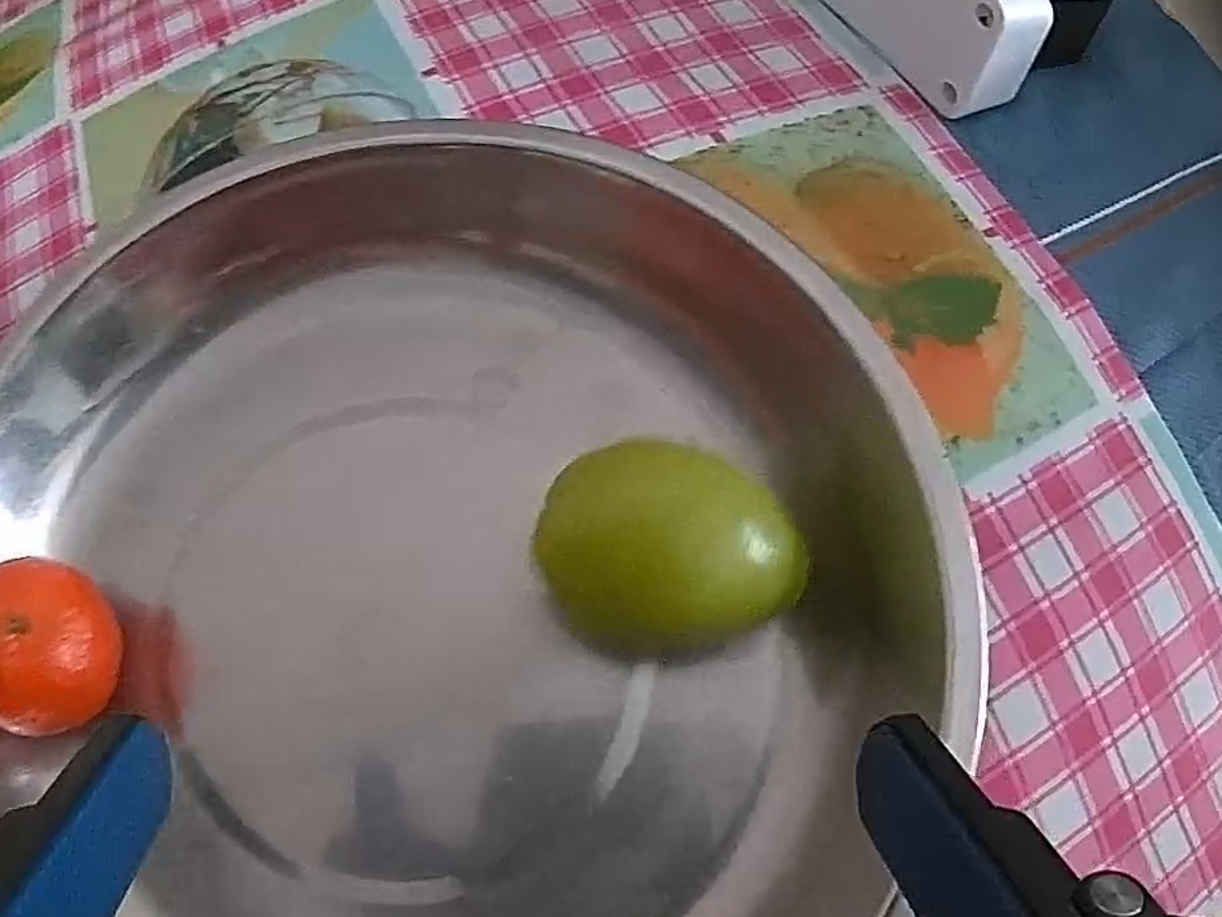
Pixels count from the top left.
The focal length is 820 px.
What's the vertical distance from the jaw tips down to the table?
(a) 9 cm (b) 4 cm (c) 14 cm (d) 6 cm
b
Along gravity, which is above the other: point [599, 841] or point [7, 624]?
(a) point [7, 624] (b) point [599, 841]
a
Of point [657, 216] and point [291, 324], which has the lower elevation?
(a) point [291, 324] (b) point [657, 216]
a
